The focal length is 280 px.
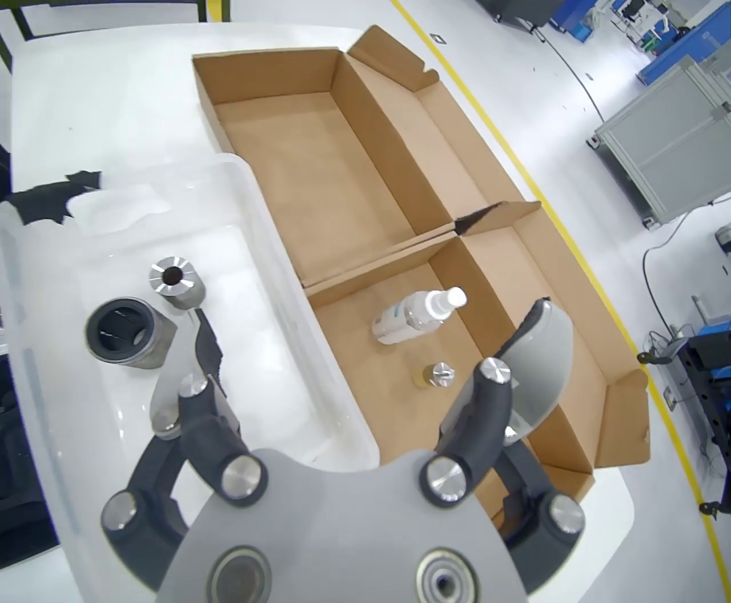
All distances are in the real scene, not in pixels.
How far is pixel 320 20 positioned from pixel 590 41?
165.06 inches

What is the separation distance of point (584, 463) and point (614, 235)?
2155 mm

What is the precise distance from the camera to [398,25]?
1778 mm

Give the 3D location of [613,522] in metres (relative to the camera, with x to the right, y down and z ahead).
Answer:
(0.376, 0.334, 0.342)

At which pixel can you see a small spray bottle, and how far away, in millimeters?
(414,317), 245 millimeters

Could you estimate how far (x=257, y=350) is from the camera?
290 mm

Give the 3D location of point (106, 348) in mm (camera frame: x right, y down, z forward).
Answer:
(-188, 43, 200)

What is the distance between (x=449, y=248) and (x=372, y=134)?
0.207 m

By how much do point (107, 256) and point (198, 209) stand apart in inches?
4.18

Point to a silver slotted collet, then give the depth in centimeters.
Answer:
(175, 279), 25.4 centimeters

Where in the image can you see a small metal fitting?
(437,373)

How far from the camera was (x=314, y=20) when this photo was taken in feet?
4.958

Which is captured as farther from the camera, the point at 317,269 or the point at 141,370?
the point at 317,269

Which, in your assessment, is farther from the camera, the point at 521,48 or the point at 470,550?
the point at 521,48

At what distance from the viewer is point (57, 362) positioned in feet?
0.763

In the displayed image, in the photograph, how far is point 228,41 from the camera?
425mm

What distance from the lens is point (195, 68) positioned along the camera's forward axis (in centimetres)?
31.0

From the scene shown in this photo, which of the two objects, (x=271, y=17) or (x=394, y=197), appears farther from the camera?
(x=271, y=17)

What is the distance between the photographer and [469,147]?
495 millimetres

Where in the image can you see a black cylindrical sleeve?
[128, 336]

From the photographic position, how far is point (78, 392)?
0.764ft
